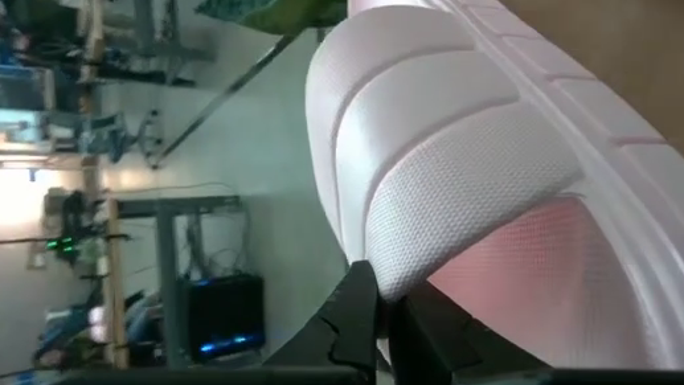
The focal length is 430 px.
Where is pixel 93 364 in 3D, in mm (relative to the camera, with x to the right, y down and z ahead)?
(-2005, 1387, 3401)

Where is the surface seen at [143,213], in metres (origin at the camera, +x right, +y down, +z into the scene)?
(-1.501, 0.162, 3.251)

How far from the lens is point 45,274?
370.9 cm

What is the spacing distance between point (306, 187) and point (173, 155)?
2.38 metres

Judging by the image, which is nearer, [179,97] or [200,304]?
[200,304]

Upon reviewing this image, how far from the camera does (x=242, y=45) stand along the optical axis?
2.98m

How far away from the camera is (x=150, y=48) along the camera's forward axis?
3494 millimetres

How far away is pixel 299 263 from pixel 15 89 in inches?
124.59

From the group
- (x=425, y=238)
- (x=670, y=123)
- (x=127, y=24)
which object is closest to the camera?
(x=425, y=238)

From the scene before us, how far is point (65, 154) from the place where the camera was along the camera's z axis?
394.9cm

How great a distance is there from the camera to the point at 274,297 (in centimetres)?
276.4

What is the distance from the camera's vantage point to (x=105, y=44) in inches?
132.57

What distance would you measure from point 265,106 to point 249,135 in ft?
1.04

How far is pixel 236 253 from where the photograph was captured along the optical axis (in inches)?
128.09

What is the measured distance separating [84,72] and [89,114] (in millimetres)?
521

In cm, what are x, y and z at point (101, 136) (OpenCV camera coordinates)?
(-229.2, -52.7, 411.5)

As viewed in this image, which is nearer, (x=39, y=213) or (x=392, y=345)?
(x=392, y=345)

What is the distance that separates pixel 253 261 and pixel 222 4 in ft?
9.09

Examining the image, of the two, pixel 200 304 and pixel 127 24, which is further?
pixel 127 24

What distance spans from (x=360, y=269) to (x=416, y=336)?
28 millimetres

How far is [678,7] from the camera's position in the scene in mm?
268

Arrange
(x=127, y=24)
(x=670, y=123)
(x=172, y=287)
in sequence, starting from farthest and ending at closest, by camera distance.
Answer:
1. (x=127, y=24)
2. (x=172, y=287)
3. (x=670, y=123)

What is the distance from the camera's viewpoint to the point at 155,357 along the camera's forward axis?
3.17 meters
